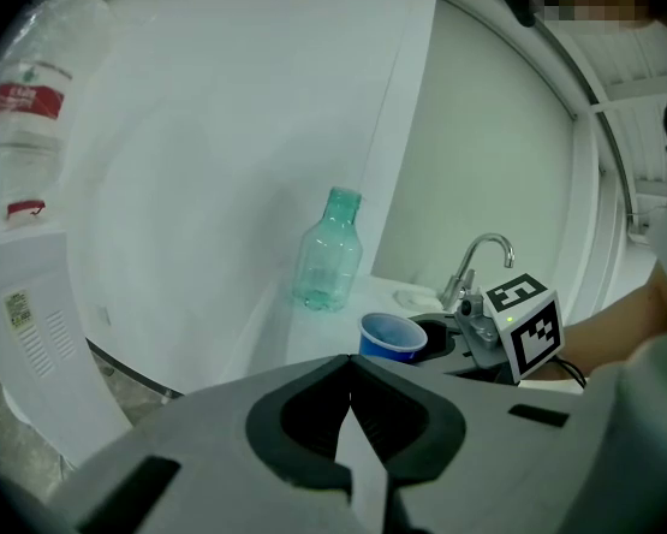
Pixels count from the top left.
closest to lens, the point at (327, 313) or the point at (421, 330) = The point at (421, 330)
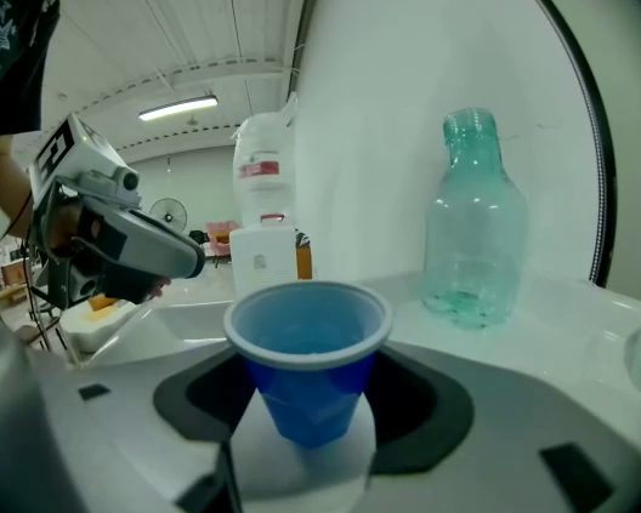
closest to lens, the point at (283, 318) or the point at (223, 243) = The point at (283, 318)
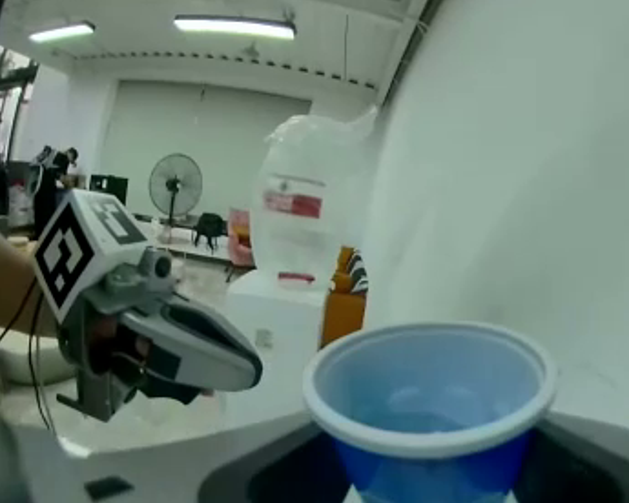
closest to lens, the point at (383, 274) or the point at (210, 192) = The point at (383, 274)
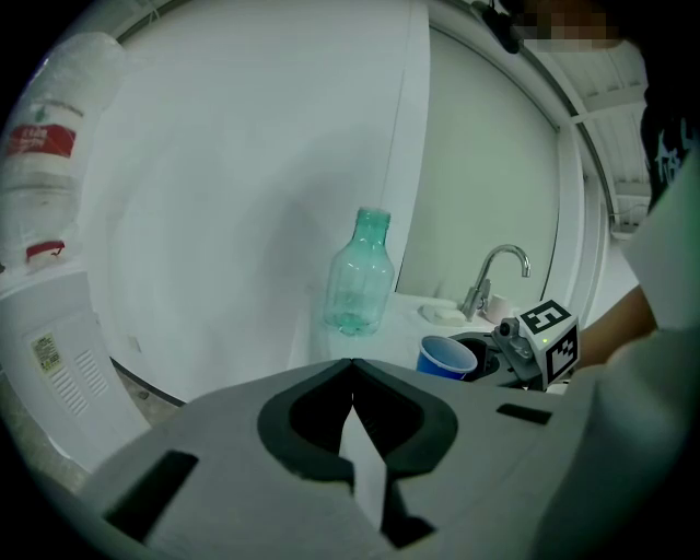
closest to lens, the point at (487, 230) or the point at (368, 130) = The point at (368, 130)
